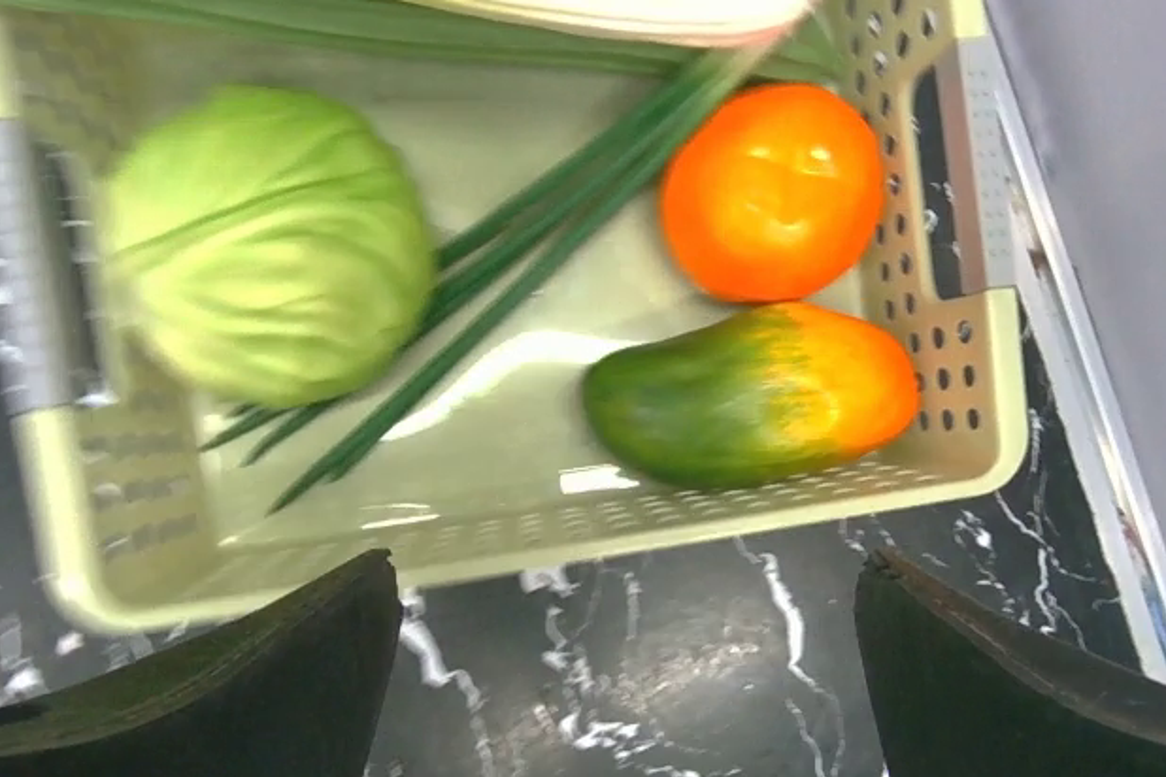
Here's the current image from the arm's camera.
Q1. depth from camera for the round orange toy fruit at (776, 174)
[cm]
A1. Somewhere near 27.6 centimeters.

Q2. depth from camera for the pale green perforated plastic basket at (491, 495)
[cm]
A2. Somewhere near 32.0 centimeters.

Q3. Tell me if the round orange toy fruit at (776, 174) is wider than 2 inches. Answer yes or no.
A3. yes

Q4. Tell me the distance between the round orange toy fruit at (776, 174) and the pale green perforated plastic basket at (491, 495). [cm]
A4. approx 15.7 centimeters

